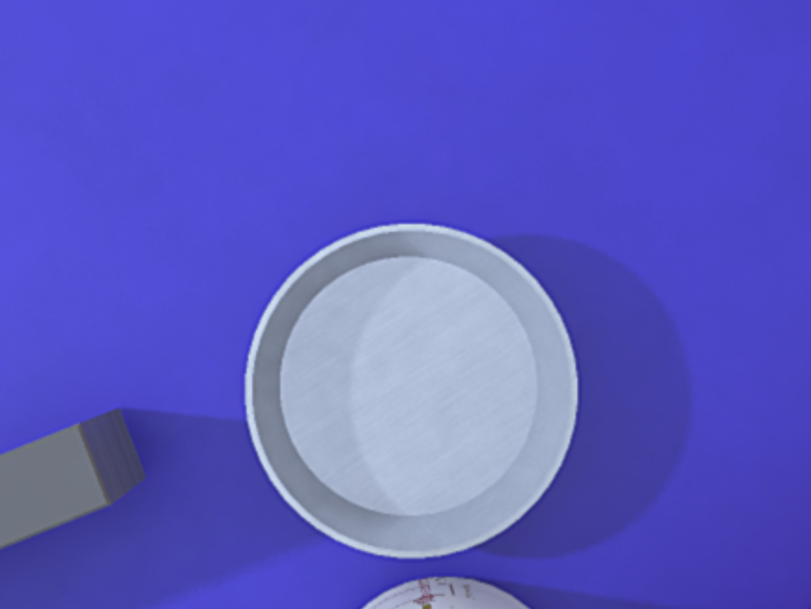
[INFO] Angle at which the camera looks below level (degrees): 88
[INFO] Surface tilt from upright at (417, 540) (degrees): 18
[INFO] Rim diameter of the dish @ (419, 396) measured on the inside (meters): 0.090
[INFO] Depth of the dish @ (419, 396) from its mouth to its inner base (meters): 0.019
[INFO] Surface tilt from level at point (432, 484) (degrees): 0
